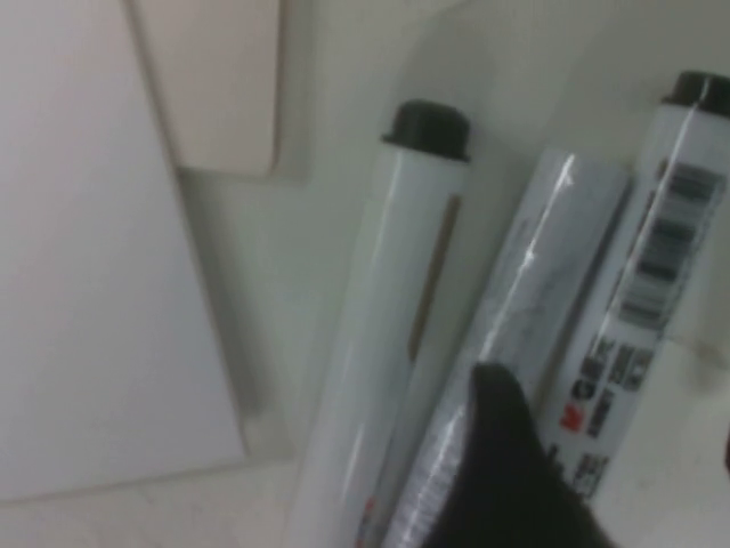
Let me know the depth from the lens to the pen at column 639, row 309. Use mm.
Roughly 118 mm.

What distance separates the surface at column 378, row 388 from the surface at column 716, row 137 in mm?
That's roughly 71 mm.

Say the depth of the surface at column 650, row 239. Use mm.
That's 116 mm.

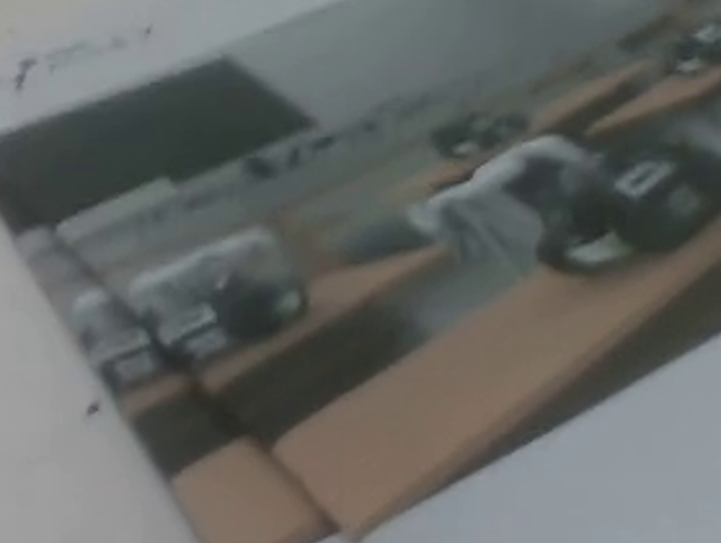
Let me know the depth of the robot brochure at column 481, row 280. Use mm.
Roughly 376 mm.

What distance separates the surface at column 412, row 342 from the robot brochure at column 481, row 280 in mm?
That's roughly 27 mm.

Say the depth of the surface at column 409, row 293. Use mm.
That's 376 mm.

